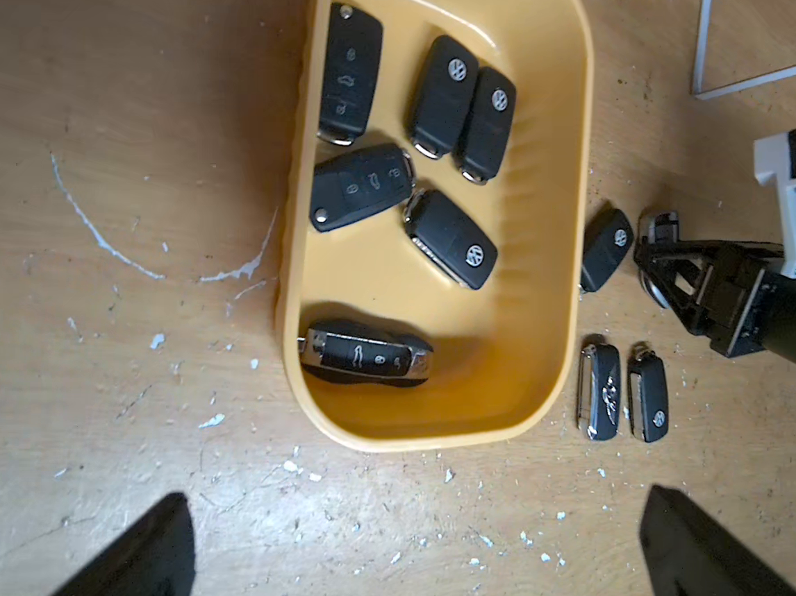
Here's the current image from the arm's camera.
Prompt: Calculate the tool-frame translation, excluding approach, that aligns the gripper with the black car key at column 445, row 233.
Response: 2.0 centimetres to the right and 3.2 centimetres down

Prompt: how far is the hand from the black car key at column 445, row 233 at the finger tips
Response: approximately 19.7 centimetres

